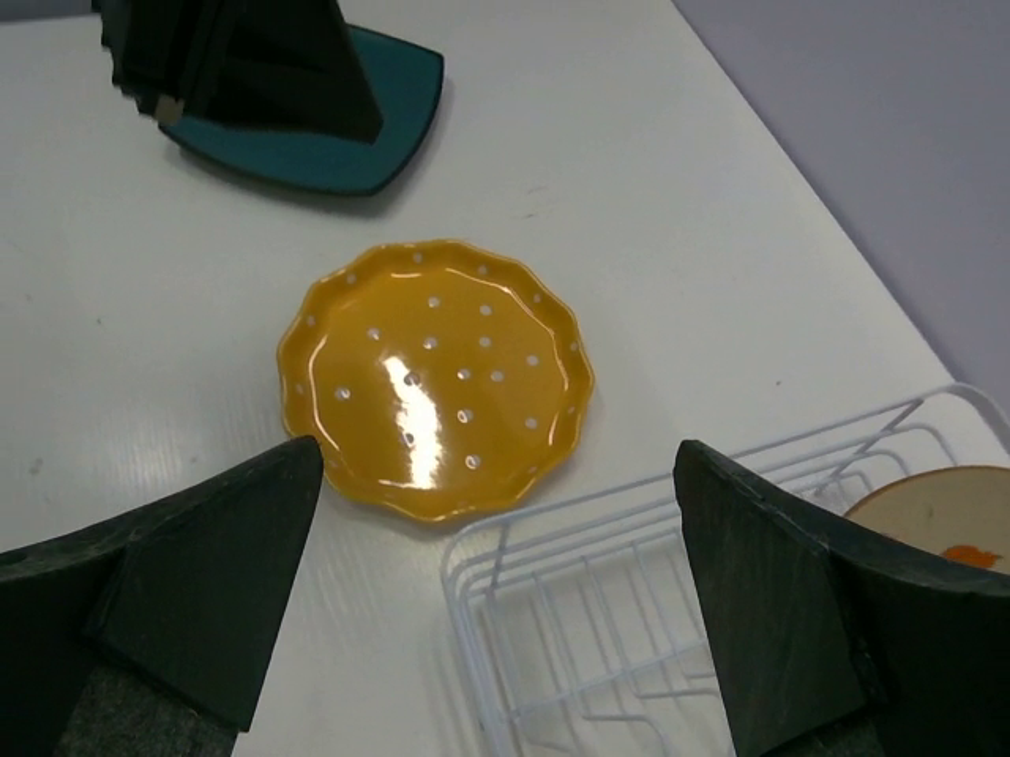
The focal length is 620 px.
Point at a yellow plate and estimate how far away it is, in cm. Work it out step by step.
Pixel: (434, 379)
Edges: (285, 334), (581, 425)
Apparent size = √((581 − 285)² + (425 − 334)²) = 310 px
Actual size ≈ 19.0 cm
Depth = focal length × actual size ÷ apparent size = 620 × 19.0 ÷ 310 = 38.0 cm
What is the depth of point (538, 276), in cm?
45.7
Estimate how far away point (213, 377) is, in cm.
38.6
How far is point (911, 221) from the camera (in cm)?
47.6
